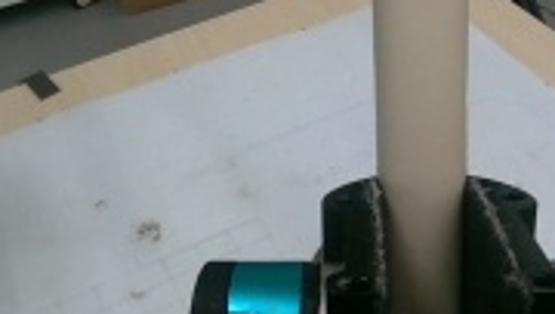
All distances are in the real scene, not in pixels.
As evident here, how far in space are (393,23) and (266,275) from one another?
0.040 m

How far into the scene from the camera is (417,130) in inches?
3.88

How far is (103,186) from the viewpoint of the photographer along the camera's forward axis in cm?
52.7

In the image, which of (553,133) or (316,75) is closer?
(553,133)

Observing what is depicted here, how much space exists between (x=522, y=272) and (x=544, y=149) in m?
0.440

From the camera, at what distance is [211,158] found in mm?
531

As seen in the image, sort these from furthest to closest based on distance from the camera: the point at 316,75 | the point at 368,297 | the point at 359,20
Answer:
the point at 359,20
the point at 316,75
the point at 368,297

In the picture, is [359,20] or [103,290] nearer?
[103,290]

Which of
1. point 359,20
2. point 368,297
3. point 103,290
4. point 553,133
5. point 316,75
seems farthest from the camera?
point 359,20

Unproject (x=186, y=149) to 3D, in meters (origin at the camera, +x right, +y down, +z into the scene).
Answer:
(-0.070, -0.005, 0.545)

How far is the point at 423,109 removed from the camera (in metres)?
0.097

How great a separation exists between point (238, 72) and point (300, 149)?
0.412 feet

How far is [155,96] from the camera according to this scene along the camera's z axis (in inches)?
23.77

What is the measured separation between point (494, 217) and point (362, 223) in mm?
19

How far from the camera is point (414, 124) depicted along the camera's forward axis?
0.323ft

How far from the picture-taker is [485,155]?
486mm

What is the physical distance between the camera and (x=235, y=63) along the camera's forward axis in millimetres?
627

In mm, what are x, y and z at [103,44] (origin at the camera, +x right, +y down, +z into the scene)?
(-460, -299, 1898)

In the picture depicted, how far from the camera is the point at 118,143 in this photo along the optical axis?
0.565 meters

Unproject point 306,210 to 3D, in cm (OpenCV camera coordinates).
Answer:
(2.2, 3.8, 47.4)

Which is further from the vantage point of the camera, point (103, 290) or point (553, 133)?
point (553, 133)

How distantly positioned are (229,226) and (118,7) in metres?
1.685

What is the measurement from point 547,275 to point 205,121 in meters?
0.504
